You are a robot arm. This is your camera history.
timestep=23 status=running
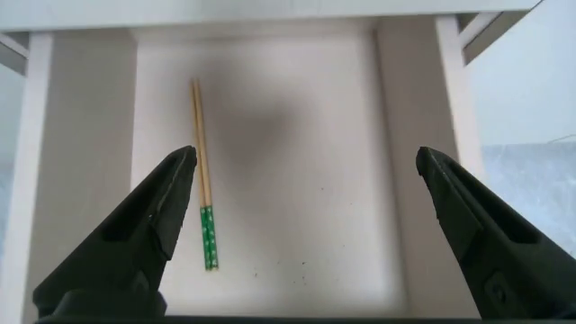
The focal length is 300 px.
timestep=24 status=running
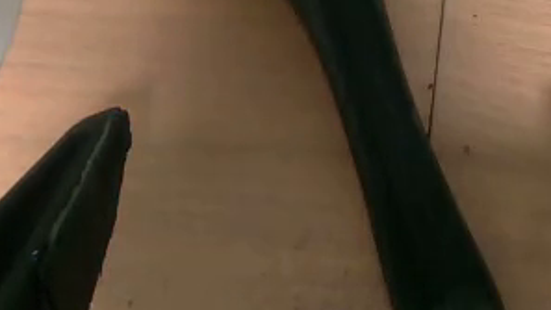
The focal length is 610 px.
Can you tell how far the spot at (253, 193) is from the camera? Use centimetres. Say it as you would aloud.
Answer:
fifteen centimetres
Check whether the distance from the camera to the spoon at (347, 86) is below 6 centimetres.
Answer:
no
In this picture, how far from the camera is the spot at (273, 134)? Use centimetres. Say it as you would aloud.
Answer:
fifteen centimetres
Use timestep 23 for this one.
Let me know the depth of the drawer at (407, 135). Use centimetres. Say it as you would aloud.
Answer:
twenty-nine centimetres
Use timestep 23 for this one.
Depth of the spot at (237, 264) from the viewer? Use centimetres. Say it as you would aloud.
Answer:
thirty-four centimetres
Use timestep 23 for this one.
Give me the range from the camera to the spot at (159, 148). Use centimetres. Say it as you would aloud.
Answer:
thirty-five centimetres
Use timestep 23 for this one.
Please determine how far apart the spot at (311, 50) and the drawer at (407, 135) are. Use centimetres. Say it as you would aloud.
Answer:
sixteen centimetres
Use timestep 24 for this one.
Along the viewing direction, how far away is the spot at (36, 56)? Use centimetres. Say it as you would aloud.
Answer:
sixteen centimetres
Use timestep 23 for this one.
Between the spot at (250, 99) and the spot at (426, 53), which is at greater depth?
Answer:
the spot at (250, 99)
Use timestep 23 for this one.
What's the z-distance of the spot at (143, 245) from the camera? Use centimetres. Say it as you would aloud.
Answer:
eight centimetres
